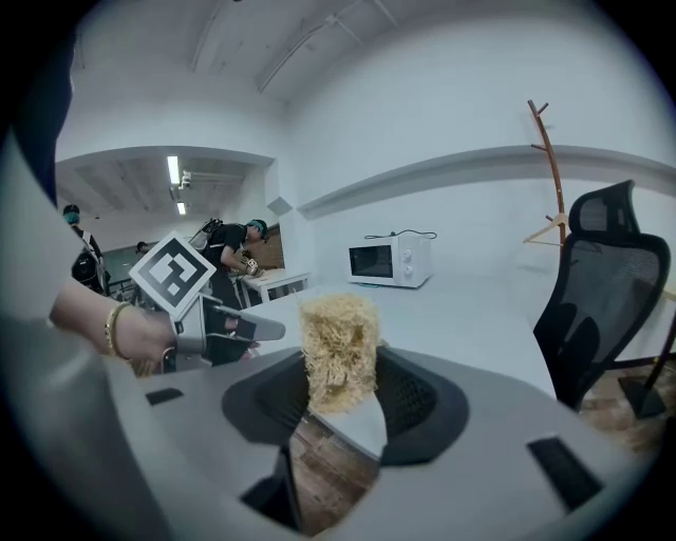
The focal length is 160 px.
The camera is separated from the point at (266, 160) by 158.8cm.
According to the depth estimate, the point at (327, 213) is 161.8cm from the camera.
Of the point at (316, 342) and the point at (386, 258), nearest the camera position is the point at (316, 342).
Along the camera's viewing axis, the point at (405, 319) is 44.9cm out.
